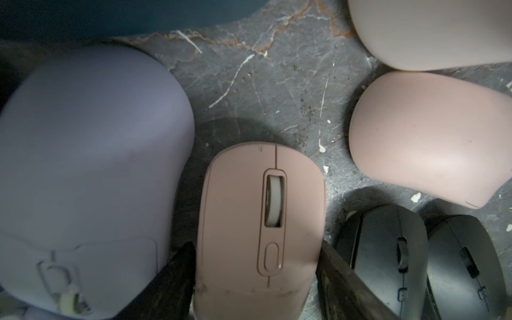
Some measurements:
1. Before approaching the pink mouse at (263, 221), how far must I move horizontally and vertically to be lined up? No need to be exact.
Right: 3 mm; up: 34 mm
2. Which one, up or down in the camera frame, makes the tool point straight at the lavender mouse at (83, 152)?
Up
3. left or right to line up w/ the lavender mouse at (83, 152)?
Left
